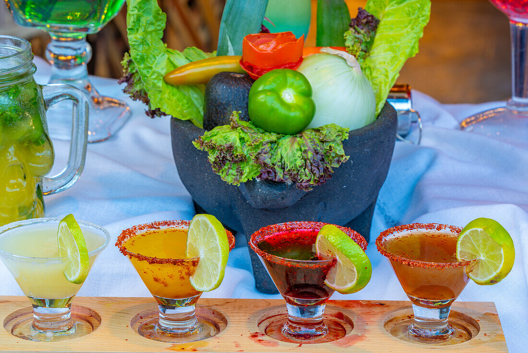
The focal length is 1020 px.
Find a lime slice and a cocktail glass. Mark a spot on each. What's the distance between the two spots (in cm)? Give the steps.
Lime slice: at (207, 251), depth ≈ 77.9 cm
Cocktail glass: at (167, 280), depth ≈ 78.8 cm
Difference across the image ≈ 3.9 cm
Depth difference = 78.8 - 77.9 = 0.9 cm
Total distance = sqrt(difference across the image^2 + depth difference^2) = sqrt(3.9^2 + 0.9^2) = 4.0 cm
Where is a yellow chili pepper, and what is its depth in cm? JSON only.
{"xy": [203, 69], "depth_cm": 95.6}
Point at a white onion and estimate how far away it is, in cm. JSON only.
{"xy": [338, 90], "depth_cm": 91.4}
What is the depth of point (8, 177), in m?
0.919
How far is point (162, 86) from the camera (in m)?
0.967
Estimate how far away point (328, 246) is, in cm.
78.4
